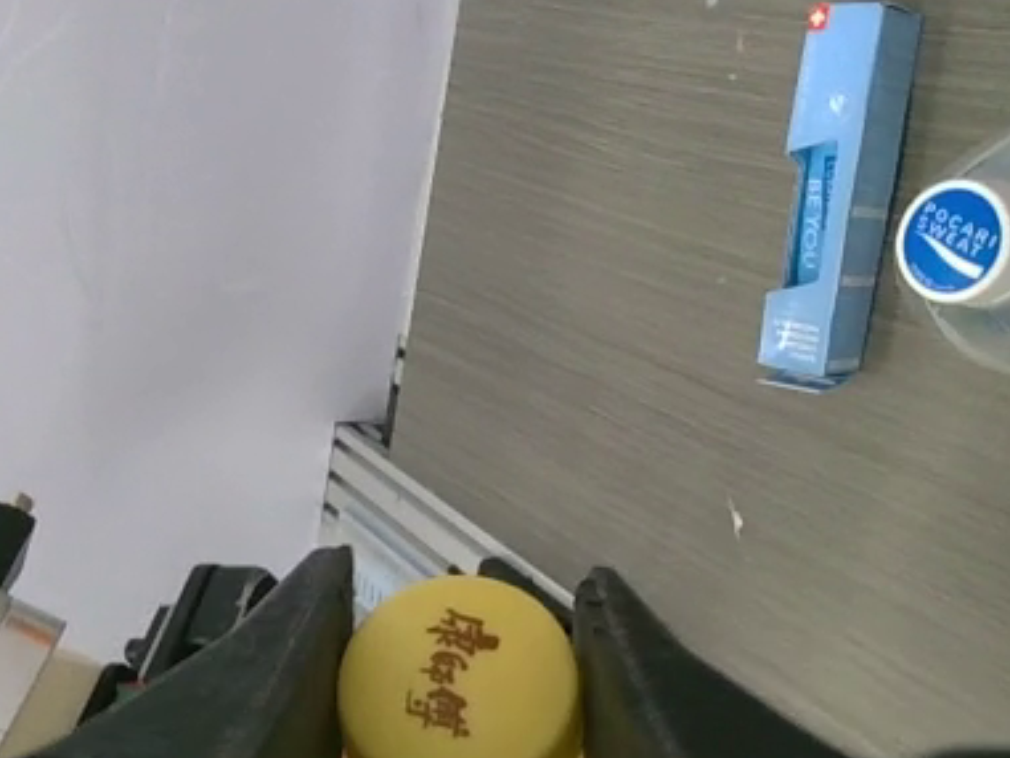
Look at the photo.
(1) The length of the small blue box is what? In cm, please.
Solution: About 16.5cm.
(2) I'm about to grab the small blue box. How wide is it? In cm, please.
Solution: About 4.3cm.
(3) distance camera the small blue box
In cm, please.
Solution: About 43.5cm.
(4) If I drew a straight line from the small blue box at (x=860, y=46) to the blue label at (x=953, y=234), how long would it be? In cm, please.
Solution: About 22.9cm.
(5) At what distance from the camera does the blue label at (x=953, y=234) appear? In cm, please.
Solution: About 24.6cm.
